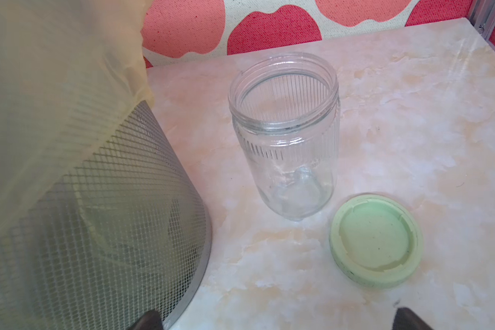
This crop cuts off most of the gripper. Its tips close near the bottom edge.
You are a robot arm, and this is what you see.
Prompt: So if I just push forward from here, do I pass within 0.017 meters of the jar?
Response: no

